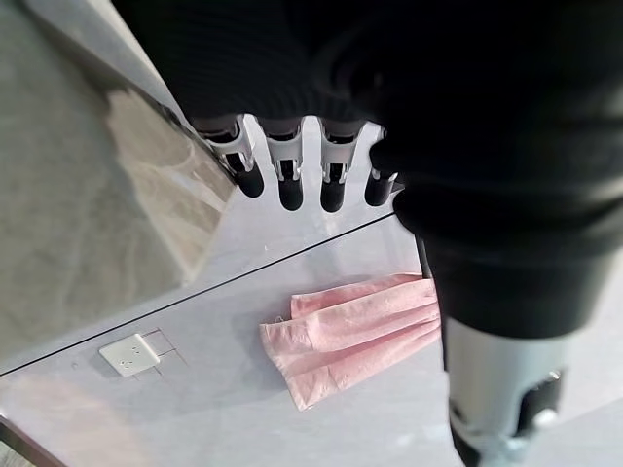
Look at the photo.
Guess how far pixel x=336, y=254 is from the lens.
595 mm
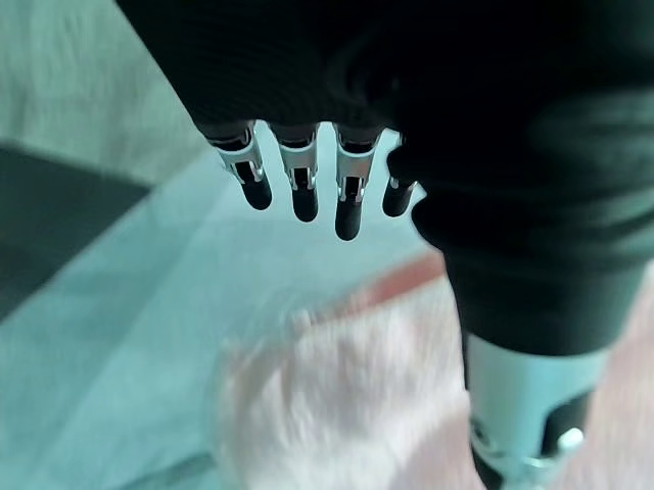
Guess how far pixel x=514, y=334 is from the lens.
77 mm
